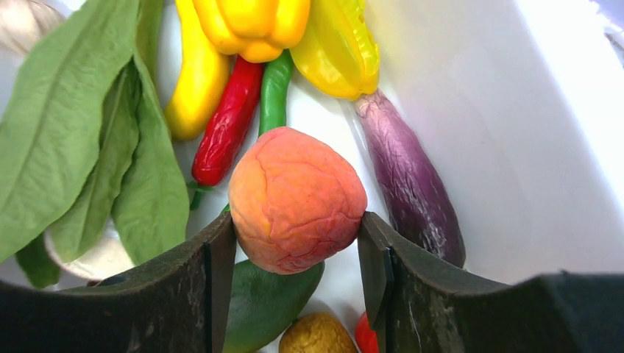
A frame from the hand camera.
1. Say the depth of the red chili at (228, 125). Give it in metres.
0.228 metres
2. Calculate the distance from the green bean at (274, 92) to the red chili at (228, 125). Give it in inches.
1.7 inches
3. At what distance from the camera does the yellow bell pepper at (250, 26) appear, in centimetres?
18.4 centimetres
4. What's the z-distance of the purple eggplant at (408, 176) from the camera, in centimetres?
21.6 centimetres
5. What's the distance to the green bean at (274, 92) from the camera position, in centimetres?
23.9 centimetres
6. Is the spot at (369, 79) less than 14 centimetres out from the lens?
nope
